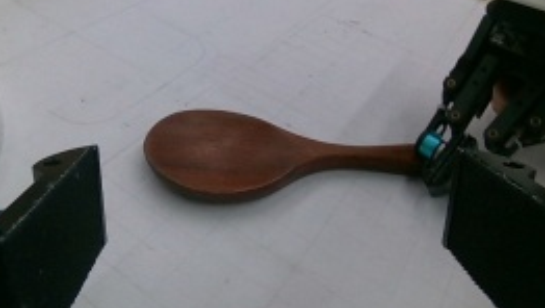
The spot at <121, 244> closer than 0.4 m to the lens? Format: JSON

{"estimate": true}

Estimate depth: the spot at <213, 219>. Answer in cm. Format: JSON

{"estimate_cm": 25.1}

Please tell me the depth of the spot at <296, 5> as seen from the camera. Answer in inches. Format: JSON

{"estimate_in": 18.4}

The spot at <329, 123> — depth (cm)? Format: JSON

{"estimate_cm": 33.5}

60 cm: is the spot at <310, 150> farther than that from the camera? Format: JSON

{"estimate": false}

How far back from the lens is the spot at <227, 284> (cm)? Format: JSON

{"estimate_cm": 22.5}

